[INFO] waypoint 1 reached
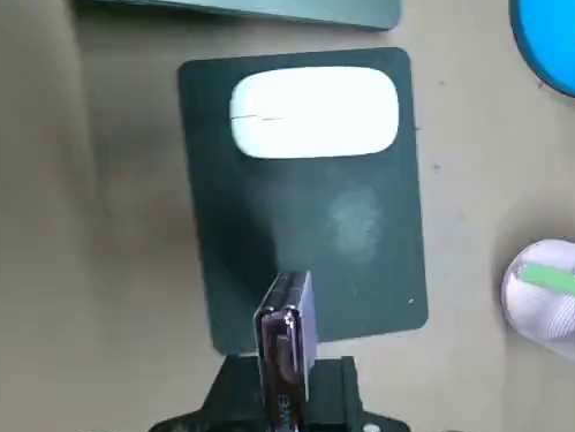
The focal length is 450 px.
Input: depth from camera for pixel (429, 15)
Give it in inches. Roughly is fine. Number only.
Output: 13
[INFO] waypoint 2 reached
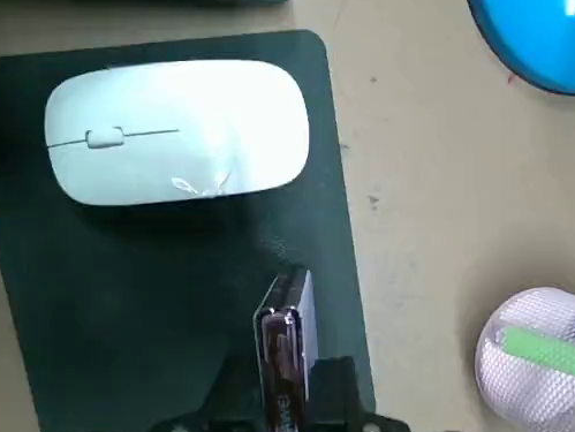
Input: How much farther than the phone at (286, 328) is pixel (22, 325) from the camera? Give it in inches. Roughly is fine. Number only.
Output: 3
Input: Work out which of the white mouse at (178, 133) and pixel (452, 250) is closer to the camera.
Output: white mouse at (178, 133)
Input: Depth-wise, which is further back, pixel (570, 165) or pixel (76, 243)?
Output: pixel (570, 165)
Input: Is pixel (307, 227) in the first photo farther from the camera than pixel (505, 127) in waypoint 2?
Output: yes
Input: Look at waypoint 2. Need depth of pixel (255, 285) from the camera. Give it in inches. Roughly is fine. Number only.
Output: 9
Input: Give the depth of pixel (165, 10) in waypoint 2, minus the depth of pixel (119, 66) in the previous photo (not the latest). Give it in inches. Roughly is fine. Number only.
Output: -4
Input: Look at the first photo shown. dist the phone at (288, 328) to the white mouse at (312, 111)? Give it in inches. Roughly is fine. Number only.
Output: 8
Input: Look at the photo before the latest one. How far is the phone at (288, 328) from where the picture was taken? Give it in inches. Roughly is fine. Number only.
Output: 5
